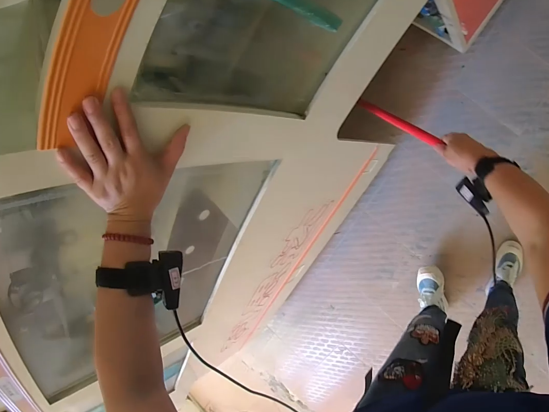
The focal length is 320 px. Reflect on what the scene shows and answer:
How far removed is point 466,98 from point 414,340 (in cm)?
85.4

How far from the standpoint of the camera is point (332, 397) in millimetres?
1554

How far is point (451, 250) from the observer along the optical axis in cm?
106.5

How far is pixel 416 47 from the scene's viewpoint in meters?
0.973

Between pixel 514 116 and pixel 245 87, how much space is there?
93.8 cm

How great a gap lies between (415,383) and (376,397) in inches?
3.27

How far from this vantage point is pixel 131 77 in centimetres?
25.2

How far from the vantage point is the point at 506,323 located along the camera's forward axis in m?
0.538

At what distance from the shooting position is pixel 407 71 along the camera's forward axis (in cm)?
102.0

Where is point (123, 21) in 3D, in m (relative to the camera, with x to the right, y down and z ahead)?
(-0.134, -0.152, 0.210)

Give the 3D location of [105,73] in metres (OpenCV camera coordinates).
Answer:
(-0.154, -0.115, 0.233)

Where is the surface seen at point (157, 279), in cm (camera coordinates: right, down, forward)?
(-13.9, 8.1, 34.6)

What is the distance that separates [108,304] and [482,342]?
0.686m

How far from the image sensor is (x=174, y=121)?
1.075 feet

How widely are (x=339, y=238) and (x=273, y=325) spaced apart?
0.667 m

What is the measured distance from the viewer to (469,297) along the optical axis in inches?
40.00

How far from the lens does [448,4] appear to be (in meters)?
0.521
